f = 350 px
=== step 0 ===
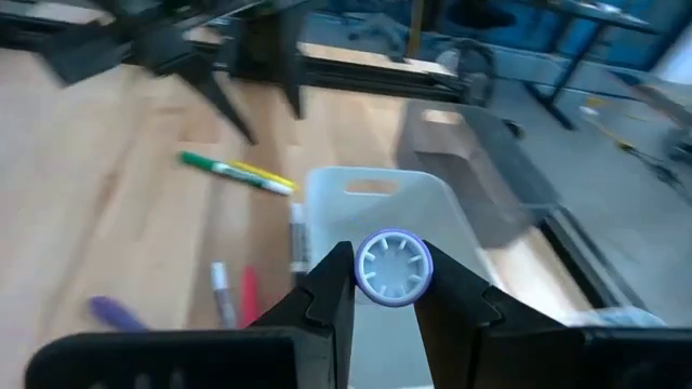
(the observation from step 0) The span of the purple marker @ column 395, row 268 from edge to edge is 19 mm.
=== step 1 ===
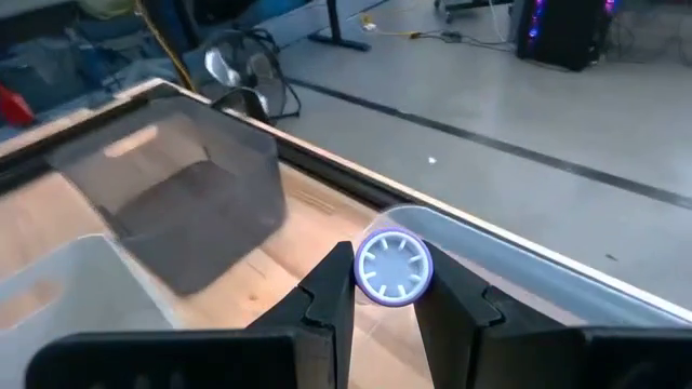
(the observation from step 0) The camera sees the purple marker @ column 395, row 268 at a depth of 87 mm.
